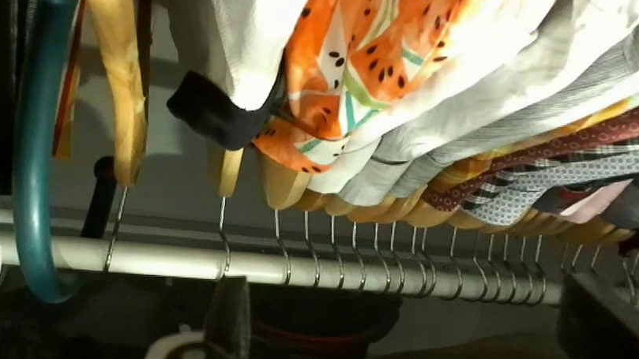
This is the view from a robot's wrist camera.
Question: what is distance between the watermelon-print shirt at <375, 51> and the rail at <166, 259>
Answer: Roughly 23.2 centimeters in a straight line.

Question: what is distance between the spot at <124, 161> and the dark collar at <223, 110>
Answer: Roughly 7.8 centimeters in a straight line.

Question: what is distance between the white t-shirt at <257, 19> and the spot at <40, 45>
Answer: Roughly 10.4 centimeters in a straight line.

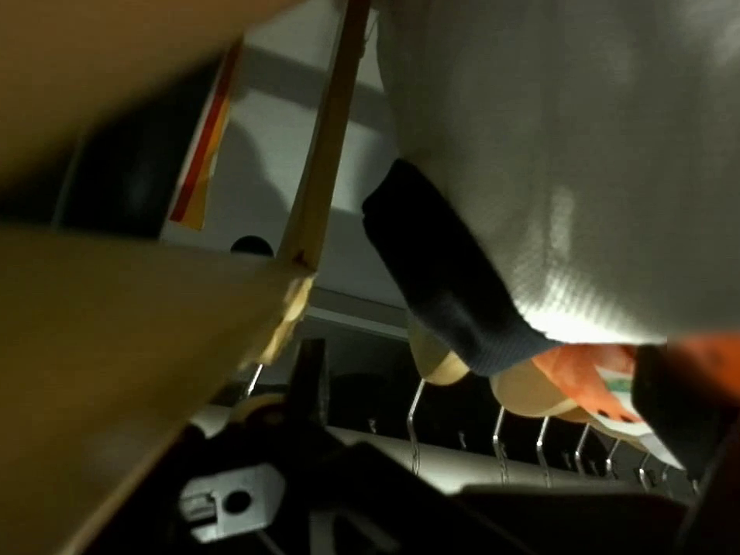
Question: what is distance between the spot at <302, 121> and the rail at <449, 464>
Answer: Roughly 27.1 centimeters in a straight line.

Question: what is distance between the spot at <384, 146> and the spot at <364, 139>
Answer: Roughly 1.6 centimeters in a straight line.

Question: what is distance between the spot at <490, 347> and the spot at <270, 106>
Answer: Roughly 31.0 centimeters in a straight line.

